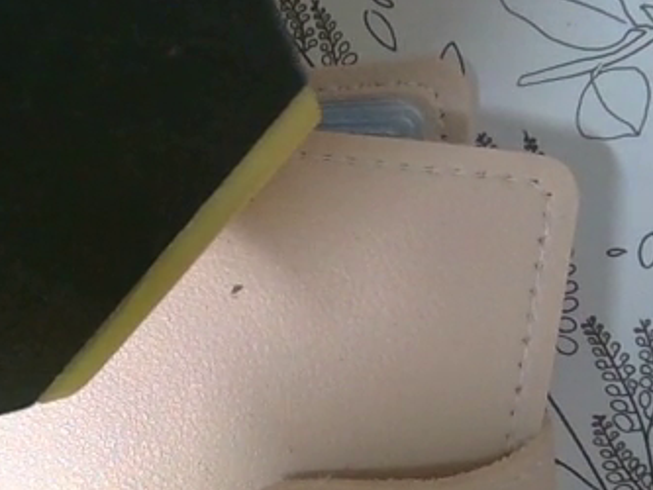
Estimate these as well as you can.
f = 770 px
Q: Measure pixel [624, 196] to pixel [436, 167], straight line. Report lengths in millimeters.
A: 28 millimetres
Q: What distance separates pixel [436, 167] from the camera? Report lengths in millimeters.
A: 91 millimetres
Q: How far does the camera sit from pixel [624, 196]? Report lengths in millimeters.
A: 102 millimetres
